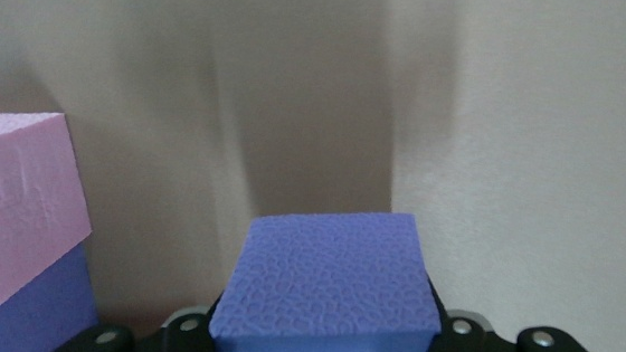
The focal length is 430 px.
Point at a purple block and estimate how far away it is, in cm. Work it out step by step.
Pixel: (326, 314)
Opposite edges: (217, 307), (435, 307)
Span in pixels = 435 - 217 = 218 px
Physical span ~ 5.7 cm
Depth = focal length * physical span / span in pixels = 430 * 5.7 / 218 = 11.2 cm
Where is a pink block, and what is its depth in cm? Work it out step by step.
Pixel: (43, 206)
Opposite edges: (45, 113), (45, 268)
Span in pixels = 268 - 113 = 155 px
Physical span ~ 6.7 cm
Depth = focal length * physical span / span in pixels = 430 * 6.7 / 155 = 18.6 cm
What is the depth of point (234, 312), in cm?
11.1
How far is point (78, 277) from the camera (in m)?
0.214
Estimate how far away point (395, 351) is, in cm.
10.6
